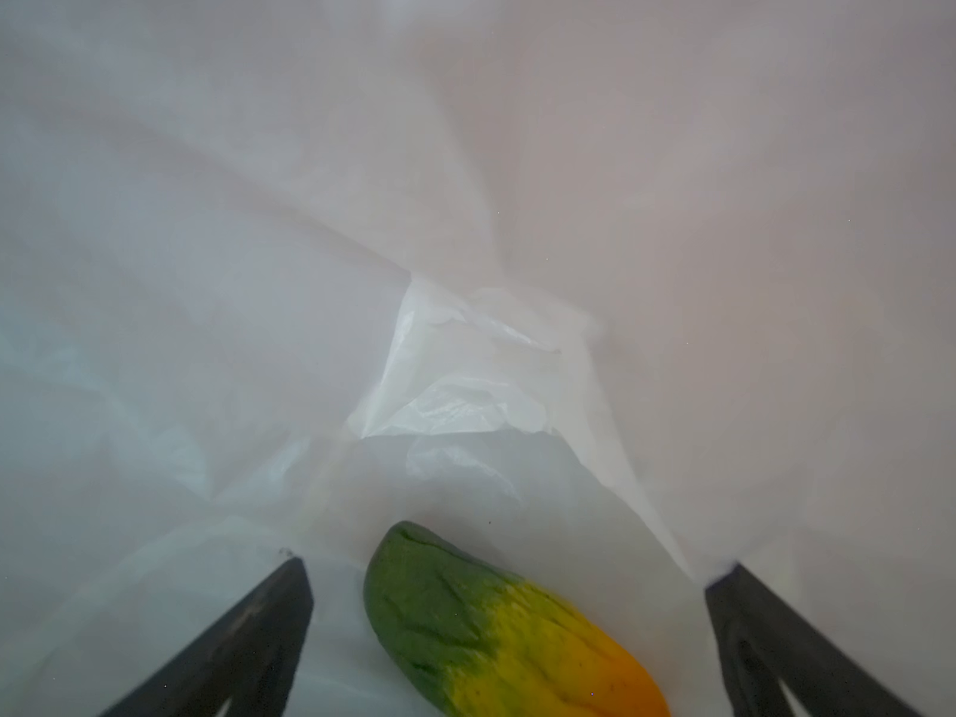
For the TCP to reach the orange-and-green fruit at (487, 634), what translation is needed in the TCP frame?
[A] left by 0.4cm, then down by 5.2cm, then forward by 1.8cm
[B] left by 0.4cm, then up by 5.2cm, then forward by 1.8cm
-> [A]
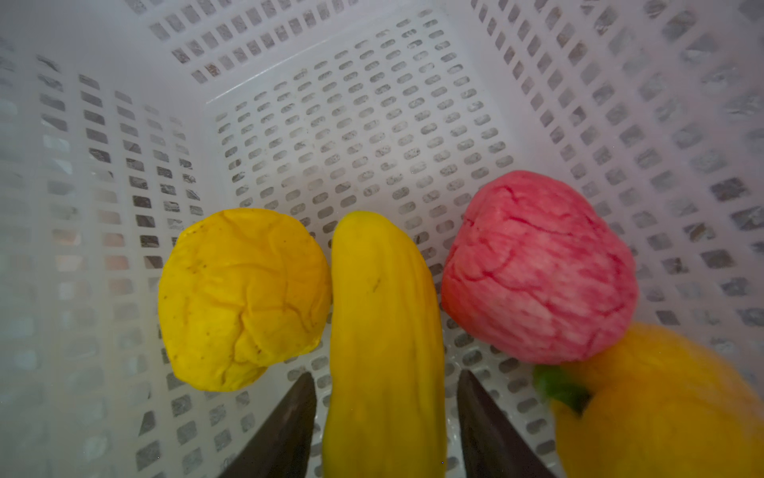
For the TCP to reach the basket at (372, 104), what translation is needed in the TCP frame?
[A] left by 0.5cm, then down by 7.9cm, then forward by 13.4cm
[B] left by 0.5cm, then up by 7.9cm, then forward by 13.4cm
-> [B]
